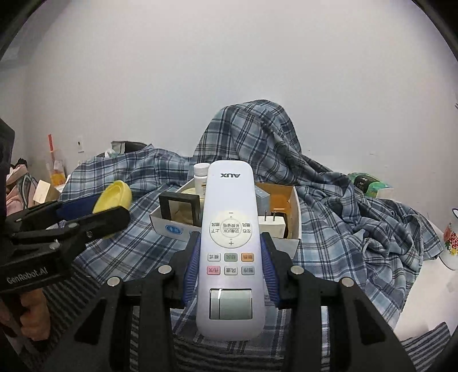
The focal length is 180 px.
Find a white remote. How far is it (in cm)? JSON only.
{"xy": [231, 312], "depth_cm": 8.1}
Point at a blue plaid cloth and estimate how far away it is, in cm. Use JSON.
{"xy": [375, 238], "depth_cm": 20.7}
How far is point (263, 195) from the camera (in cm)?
28.3
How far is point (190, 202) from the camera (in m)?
0.27
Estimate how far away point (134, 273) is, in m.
0.20
